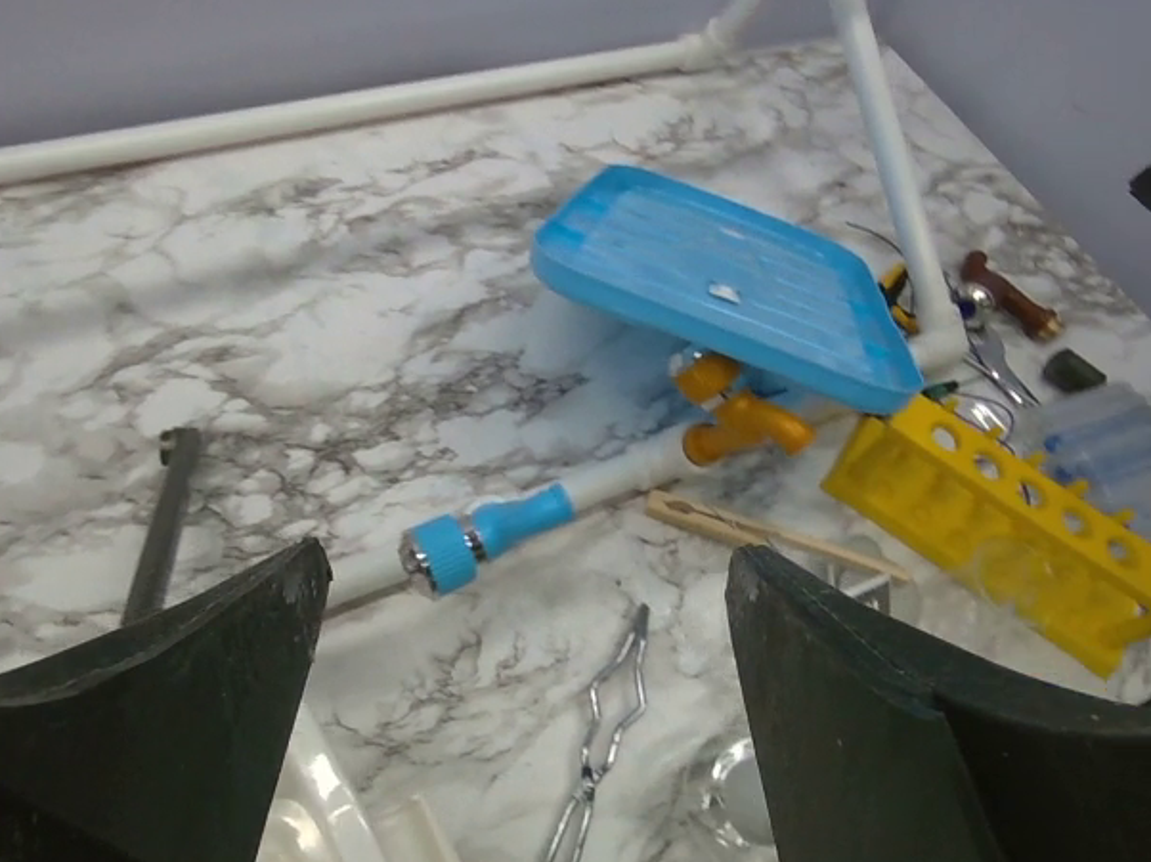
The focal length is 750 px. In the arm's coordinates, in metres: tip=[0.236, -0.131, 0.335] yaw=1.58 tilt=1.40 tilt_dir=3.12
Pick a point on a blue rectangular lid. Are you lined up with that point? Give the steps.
Blue rectangular lid: at (643, 247)
Going straight down, the gripper lands at: (458, 778)
Gap right in the image ≈ 0.099 m
Gap up in the image ≈ 0.326 m
Image right, in the arm's axes = (cos(yaw), sin(yaw)) = (cos(1.58), sin(1.58)) = (-0.009, 1.000)
Image up, in the arm's axes = (-sin(yaw), cos(yaw)) = (-1.000, -0.009)
Move = gap right × image right + gap up × image up = 0.099 × (-0.009, 1.000) + 0.326 × (-1.000, -0.009) = (-0.327, 0.096) m
New position = tip + move = (0.236, -0.131) + (-0.327, 0.096) = (-0.091, -0.035) m
Distance to move = √((-0.327)² + 0.096²) = 0.341 m
Lined up (within 0.02 m)? 0.341 ≥ 0.02, so no
